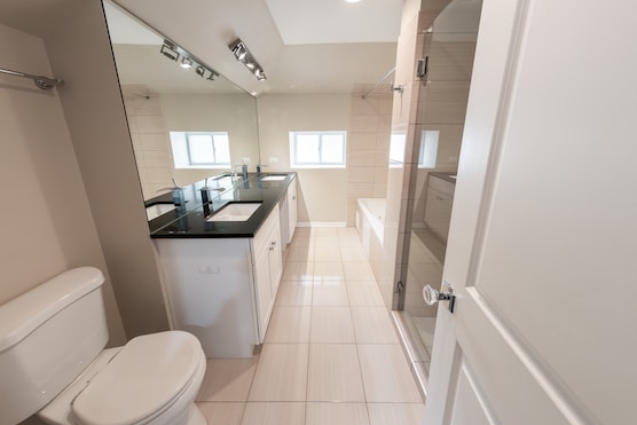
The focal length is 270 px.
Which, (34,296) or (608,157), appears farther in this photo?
(34,296)

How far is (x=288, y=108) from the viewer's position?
4048mm

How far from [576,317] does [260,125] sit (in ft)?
13.7

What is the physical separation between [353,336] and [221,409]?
3.29ft

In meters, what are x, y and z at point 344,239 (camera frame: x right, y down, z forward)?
(0.38, 0.42, 4.00)

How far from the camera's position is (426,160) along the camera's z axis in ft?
6.24

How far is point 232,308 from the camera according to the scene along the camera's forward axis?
173cm

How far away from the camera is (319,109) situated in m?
4.04

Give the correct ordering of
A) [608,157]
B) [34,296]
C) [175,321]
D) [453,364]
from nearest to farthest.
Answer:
[608,157] < [453,364] < [34,296] < [175,321]

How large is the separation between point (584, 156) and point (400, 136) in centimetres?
171

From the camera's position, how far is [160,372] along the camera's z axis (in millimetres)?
1155

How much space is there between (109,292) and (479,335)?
5.97 ft

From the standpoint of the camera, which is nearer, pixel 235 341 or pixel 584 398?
pixel 584 398

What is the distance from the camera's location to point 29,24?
3.71ft

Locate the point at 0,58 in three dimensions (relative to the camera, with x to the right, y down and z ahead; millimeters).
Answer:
(-1221, -586, 1084)

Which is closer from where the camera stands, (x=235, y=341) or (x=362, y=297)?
(x=235, y=341)

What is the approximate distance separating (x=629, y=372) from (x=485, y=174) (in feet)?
1.49

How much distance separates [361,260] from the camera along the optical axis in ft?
11.0

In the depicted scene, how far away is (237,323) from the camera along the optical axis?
1.77m

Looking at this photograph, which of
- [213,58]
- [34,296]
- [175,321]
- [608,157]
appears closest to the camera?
[608,157]

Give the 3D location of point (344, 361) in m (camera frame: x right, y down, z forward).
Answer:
(0.18, 1.03, 1.82)

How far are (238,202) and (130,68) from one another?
3.98 ft

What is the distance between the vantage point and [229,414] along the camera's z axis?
4.85ft
